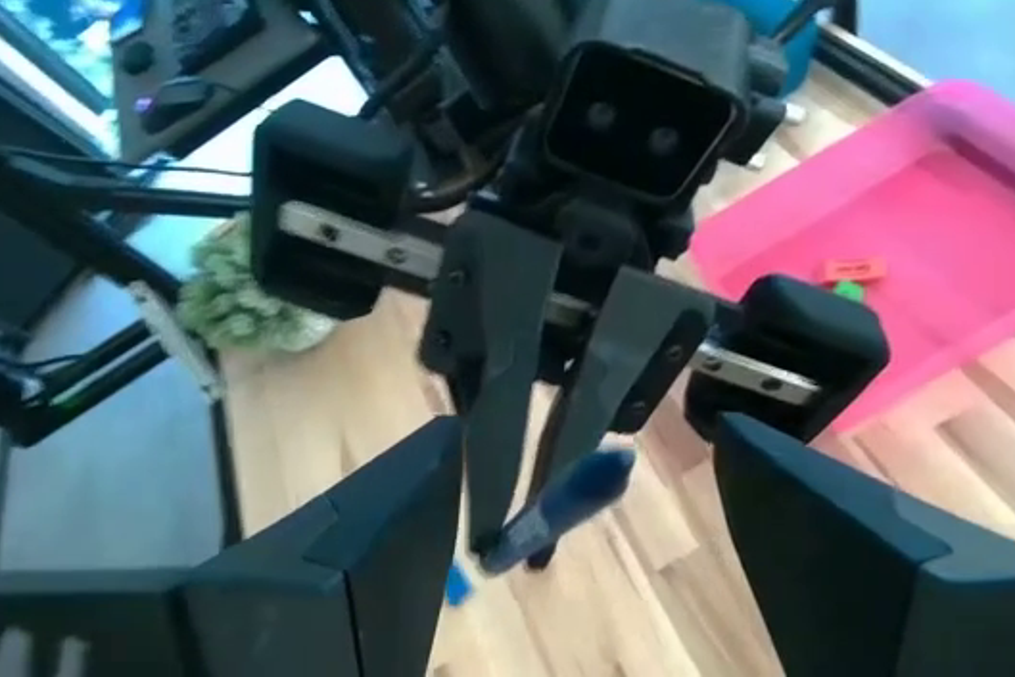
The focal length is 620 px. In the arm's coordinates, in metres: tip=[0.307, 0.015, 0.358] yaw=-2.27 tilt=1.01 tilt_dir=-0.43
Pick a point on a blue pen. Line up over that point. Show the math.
Blue pen: pixel (522, 536)
Going straight down, the gripper lands at: (775, 665)
Gap right in the image ≈ -0.019 m
Gap up in the image ≈ -0.011 m (measured in the arm's xy plane; from this camera angle, the point appears above the landing spot)
Image right, in the arm's axes = (cos(yaw), sin(yaw)) = (cos(-2.27), sin(-2.27)) = (-0.644, -0.765)
Image up, in the arm's axes = (-sin(yaw), cos(yaw)) = (0.765, -0.644)
Move = gap right × image right + gap up × image up = -0.019 × (-0.644, -0.765) + (-0.011) × (0.765, -0.644) = (0.004, 0.022) m
Goal = tip + move = (0.307, 0.015) + (0.004, 0.022) = (0.311, 0.037) m
Length of the move = √(0.004² + 0.022²) = 0.022 m
Already lined up (within 0.02 m)? 0.022 ≥ 0.02, so no
